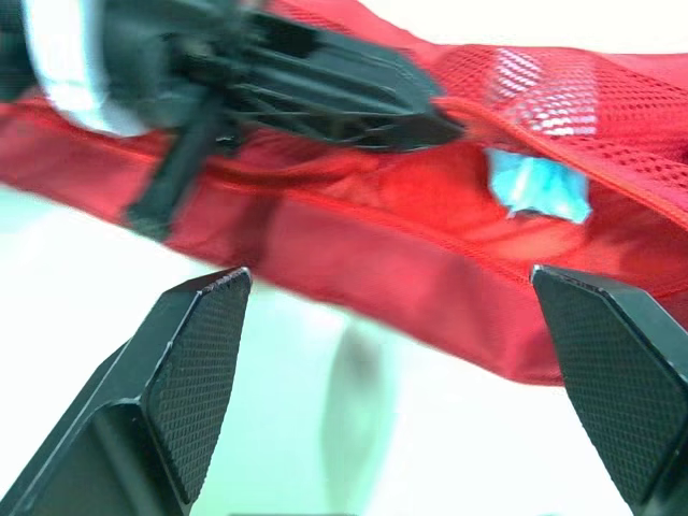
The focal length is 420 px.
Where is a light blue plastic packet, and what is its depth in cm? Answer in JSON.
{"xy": [527, 183], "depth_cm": 16.1}
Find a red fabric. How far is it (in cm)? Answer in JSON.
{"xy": [402, 239], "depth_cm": 15.5}
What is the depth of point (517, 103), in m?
0.155
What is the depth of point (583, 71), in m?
0.163
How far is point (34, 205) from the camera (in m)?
0.196
